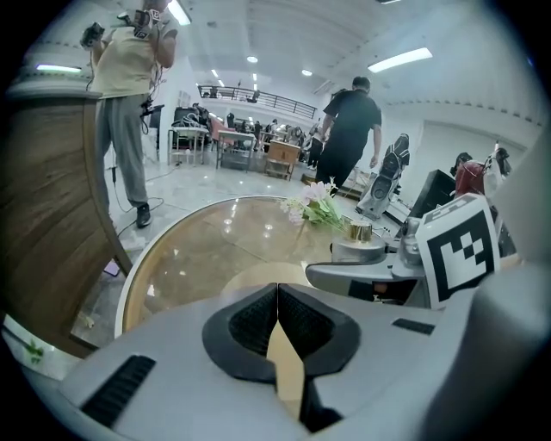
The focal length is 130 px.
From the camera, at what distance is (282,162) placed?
264.1 cm

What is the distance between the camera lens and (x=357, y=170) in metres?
3.094

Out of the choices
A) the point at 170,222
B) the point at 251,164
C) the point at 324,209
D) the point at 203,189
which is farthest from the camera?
the point at 251,164

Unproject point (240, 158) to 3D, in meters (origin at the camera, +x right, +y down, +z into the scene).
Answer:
(-0.796, -1.349, 2.681)

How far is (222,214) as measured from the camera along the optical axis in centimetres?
31.6

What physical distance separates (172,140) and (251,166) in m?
2.002

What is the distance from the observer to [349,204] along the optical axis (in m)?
2.430

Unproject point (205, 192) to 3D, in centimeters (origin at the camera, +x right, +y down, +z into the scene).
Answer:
(-81.8, -30.0, 137.1)

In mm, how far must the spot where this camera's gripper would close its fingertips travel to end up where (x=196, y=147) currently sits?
3297

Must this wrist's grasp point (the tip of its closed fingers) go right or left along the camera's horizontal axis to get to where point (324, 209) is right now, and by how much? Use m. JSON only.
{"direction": "right", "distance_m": 0.106}

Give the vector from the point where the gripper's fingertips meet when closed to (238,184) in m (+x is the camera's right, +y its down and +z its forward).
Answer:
(-0.561, -0.553, 1.730)

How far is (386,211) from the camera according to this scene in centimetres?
263.5

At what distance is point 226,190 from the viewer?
5.055 ft

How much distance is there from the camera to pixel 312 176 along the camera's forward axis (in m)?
3.028

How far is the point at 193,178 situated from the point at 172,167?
909 millimetres

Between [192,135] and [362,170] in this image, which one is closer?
[192,135]

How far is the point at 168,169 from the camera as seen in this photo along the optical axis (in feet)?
6.188

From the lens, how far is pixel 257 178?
238.0cm

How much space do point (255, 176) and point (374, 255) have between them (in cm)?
259.5

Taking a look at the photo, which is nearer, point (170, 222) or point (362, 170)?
point (170, 222)

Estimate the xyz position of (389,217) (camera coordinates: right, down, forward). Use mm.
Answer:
(2737, -25, 2557)

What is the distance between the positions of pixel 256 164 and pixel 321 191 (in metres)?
2.865

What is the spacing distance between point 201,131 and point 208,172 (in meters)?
0.986

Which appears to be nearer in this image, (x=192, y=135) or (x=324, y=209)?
(x=324, y=209)

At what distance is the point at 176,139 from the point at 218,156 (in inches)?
47.02

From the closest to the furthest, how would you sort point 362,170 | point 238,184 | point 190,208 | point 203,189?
point 190,208 < point 203,189 < point 238,184 < point 362,170
